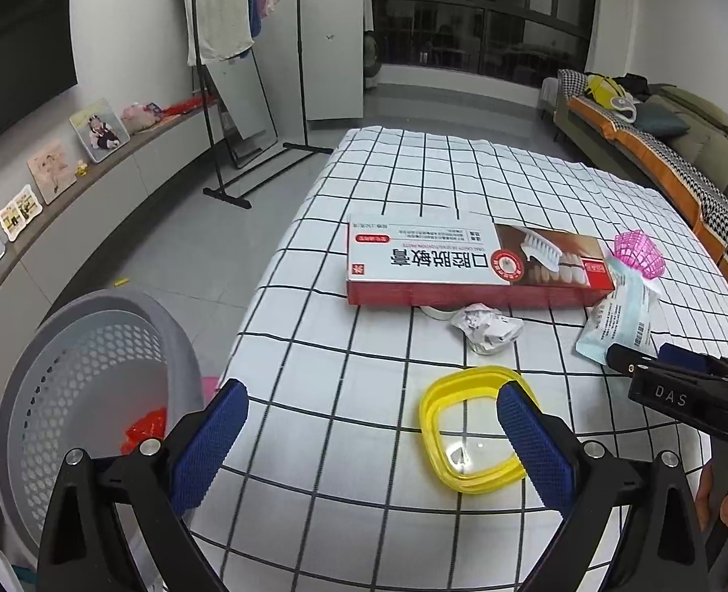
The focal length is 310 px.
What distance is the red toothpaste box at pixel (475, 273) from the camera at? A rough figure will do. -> 19 centimetres
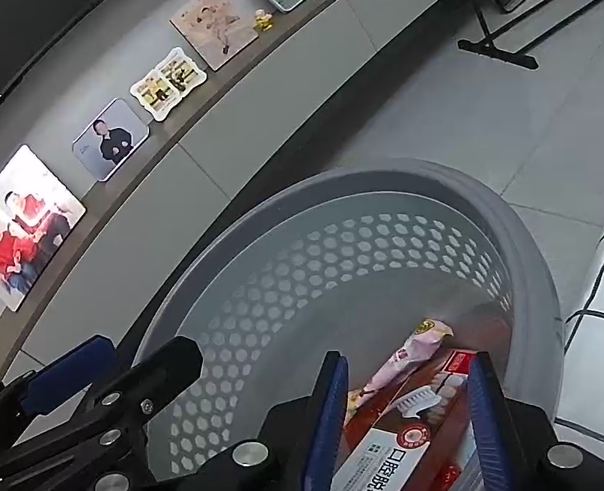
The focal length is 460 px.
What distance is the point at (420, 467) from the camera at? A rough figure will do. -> 28 centimetres
